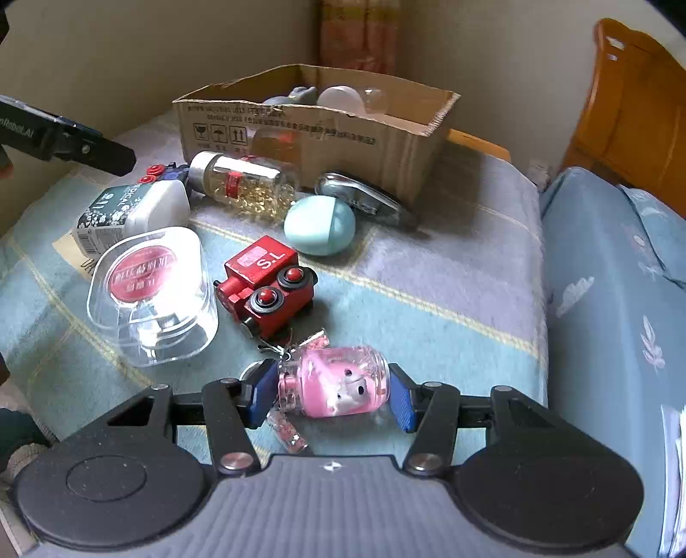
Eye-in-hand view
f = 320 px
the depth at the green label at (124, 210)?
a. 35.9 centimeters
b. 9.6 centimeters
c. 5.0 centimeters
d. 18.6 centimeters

d

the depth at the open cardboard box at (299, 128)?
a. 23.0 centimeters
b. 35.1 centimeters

a

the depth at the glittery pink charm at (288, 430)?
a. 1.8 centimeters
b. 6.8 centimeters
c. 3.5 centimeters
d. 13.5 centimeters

d

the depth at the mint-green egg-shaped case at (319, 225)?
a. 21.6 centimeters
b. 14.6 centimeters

a

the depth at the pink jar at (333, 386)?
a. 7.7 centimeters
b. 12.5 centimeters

b

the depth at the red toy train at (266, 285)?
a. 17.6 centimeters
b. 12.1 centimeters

a

